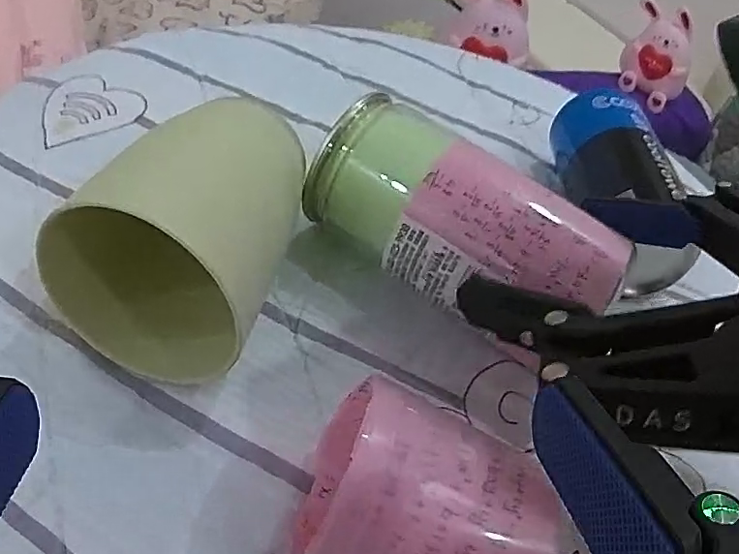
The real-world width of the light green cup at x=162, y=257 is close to 7 centimetres.
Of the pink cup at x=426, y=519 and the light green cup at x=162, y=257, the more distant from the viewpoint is the light green cup.
